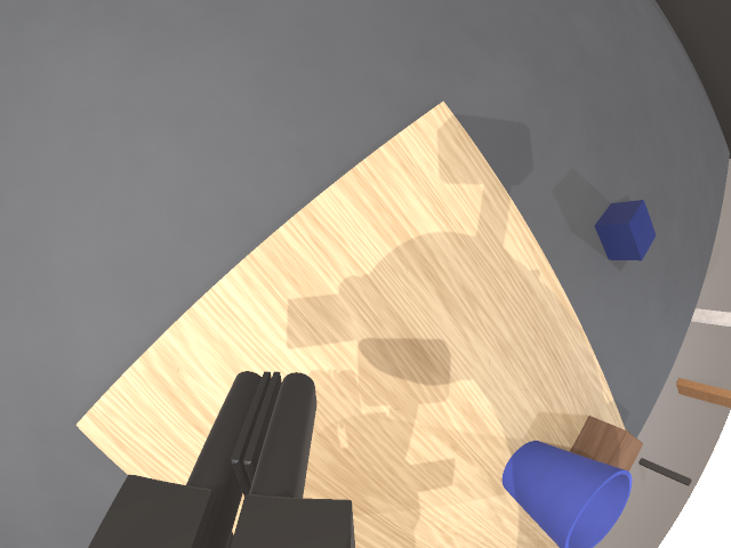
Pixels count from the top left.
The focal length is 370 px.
What depth does the camera see the surface at column 584, row 232 at? roughly 24.8 cm
How far is the cube at column 626, row 231 located from the cup at column 567, row 492? roughly 18.6 cm
At what distance from the camera does the cup at column 567, row 492 appear? roughly 17.2 cm
How far is the block at column 607, row 444 from where the picture was taken? roughly 22.9 cm
Do you think the surface at column 660, row 319 or the surface at column 176, row 265 is closer to the camera? the surface at column 176, row 265
Need the farther of the surface at column 480, row 340 and the surface at column 320, row 416 from the camera. the surface at column 480, row 340
Which object has the greater depth, the cube at column 626, row 231 or the surface at column 73, row 353? the cube at column 626, row 231
the depth at the surface at column 584, row 296? roughly 25.1 cm
